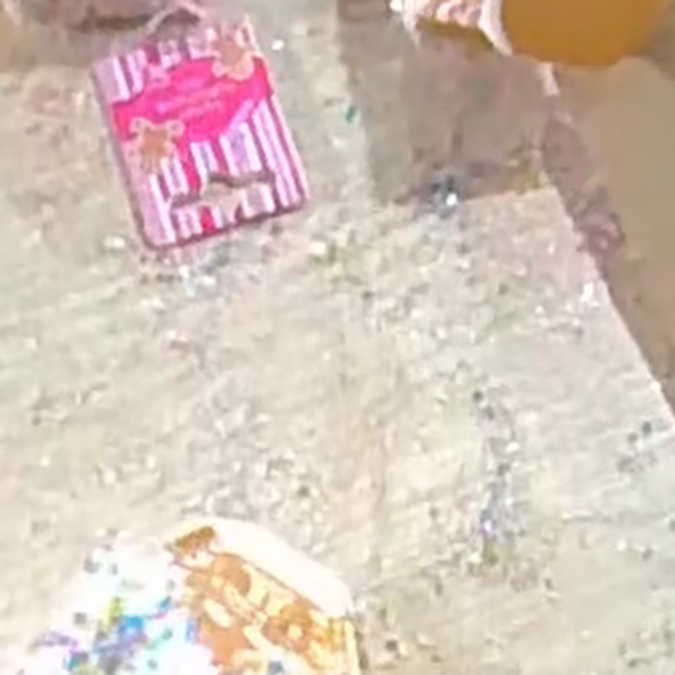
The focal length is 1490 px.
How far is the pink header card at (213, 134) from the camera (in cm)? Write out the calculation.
Edge pixels: (175, 19), (244, 227)
True size: about 6.1 cm
Apparent size = sqrt((244 - 175)^2 + (227 - 19)^2) = 219 px
Distance from the camera = focal length * true size / apparent size = 1490 * 6.1 / 219 = 41.5 cm
